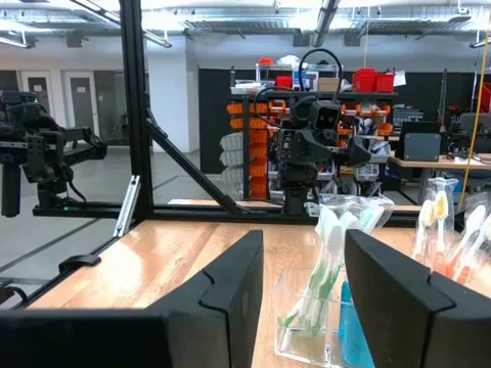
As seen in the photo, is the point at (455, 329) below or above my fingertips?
Below.
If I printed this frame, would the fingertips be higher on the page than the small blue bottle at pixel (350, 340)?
Yes.
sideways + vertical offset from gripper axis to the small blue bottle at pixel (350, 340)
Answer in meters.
0.068m to the right, 0.210m down.
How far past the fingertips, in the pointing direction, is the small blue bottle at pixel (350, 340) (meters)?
0.162m.
